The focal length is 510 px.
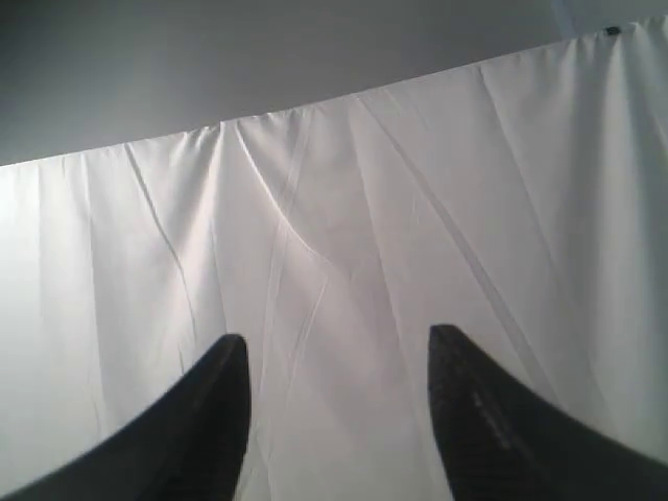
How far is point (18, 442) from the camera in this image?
897 mm

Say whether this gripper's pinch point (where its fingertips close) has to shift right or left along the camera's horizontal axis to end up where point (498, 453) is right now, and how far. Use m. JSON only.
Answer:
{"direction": "right", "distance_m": 0.022}

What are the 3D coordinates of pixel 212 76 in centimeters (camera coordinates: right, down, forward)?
(-28.7, -36.3, 123.3)

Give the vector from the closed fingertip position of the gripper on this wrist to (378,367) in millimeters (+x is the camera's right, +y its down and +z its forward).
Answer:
(70, 183, 683)

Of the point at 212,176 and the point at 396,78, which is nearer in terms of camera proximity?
the point at 212,176

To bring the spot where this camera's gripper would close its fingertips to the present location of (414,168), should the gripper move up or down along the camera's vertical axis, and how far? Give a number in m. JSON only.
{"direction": "up", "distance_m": 0.143}

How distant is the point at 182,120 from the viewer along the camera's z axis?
1.208m

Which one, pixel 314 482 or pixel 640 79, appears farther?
pixel 640 79

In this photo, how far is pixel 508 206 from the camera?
2.862ft

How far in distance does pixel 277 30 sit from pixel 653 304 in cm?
96.6

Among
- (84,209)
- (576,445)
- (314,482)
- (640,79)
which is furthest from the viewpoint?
(84,209)

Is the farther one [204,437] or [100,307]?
[100,307]

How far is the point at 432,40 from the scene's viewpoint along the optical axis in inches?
45.46

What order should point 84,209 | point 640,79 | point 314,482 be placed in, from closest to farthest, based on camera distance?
point 314,482, point 640,79, point 84,209

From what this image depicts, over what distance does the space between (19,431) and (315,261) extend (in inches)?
23.48

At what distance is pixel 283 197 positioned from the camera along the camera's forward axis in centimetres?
96.0

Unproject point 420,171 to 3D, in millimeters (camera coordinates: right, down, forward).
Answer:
(157, -103, 923)

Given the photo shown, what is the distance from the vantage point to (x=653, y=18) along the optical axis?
967 millimetres

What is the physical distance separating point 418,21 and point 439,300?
2.259ft

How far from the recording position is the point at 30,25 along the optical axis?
55.89 inches

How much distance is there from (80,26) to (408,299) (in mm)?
1160

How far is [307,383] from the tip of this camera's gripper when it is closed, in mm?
735

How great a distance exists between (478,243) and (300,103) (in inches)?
20.96

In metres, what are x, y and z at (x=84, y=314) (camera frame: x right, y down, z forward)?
(-0.467, 0.161, 0.975)

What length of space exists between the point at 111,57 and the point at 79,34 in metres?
0.139

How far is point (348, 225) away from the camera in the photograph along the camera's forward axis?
2.973 feet

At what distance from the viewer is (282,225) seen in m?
0.937
